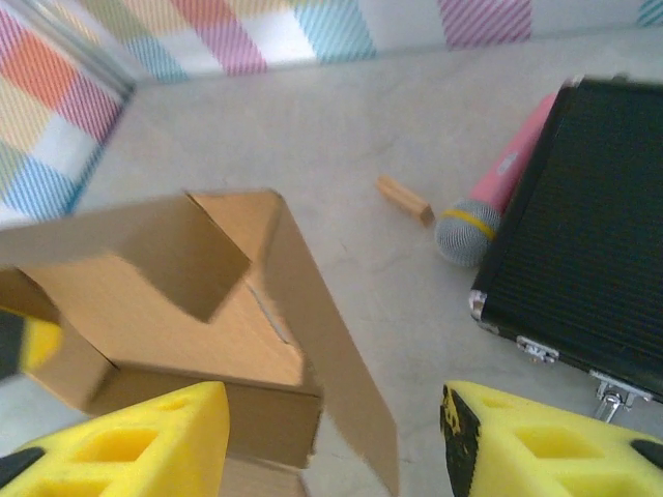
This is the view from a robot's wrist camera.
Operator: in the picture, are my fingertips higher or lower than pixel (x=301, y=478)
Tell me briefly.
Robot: The fingertips are higher in the picture.
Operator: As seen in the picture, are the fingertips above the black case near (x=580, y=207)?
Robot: No.
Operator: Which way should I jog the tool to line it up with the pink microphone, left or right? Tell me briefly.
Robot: Going by the photo, right.
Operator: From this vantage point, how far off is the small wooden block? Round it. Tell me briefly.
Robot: The depth is 0.38 m.
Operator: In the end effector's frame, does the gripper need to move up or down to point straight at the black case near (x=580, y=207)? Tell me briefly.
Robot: Go down.
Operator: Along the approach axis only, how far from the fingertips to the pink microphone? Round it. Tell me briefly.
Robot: 0.26 m along the approach axis.
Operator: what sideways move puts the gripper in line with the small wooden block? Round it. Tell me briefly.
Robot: My estimate is 0.07 m to the right.
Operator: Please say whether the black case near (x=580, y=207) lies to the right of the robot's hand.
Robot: Yes
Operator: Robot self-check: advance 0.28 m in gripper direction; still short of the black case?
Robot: No
